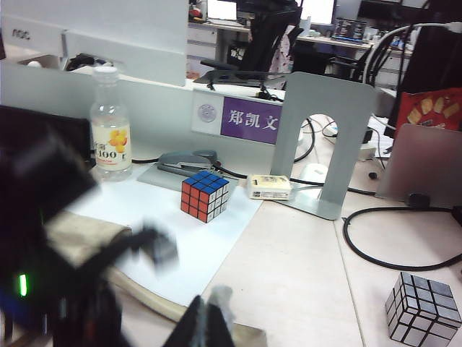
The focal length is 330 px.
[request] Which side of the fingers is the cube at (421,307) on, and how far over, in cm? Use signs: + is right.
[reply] 20.7
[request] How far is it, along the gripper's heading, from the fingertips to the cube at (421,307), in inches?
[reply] 6.7
